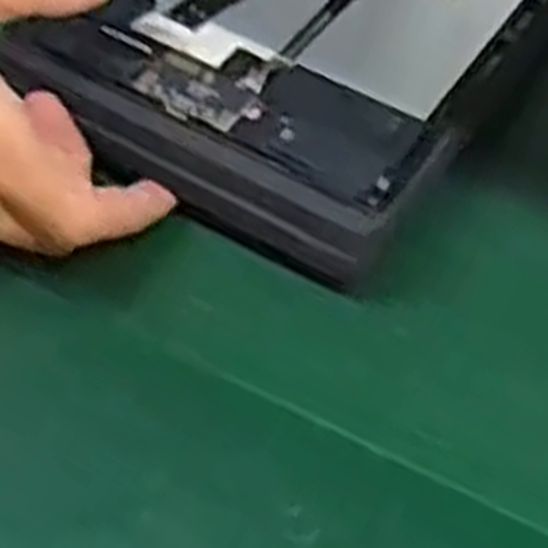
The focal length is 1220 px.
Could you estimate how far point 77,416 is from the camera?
373 mm

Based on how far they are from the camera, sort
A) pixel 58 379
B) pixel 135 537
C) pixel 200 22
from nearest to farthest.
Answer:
pixel 135 537 < pixel 58 379 < pixel 200 22

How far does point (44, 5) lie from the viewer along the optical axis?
1.305 ft

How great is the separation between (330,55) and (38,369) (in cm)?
15.0

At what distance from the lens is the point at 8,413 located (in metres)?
0.373

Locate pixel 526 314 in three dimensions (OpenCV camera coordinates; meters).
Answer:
(0.085, 0.014, 0.408)

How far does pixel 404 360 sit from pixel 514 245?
0.069 metres

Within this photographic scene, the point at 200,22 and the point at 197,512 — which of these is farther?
the point at 200,22

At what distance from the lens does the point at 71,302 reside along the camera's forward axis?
1.325 feet

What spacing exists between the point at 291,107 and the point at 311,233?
49 mm

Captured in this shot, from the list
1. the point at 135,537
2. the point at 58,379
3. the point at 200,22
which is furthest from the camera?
the point at 200,22

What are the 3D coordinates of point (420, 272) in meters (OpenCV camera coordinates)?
(0.050, -0.001, 0.418)

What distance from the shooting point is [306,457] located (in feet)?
1.188

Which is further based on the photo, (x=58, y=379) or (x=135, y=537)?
(x=58, y=379)

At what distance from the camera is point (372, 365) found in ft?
1.283

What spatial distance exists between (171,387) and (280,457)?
43mm

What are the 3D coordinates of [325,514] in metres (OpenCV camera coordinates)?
(0.015, 0.068, 0.350)

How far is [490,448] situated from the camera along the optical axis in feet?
1.219

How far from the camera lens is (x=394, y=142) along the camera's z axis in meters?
0.403

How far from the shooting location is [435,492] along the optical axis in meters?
0.356

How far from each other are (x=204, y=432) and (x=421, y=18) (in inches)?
7.13

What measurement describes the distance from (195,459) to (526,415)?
10.4cm

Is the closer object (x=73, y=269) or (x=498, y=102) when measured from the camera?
(x=73, y=269)
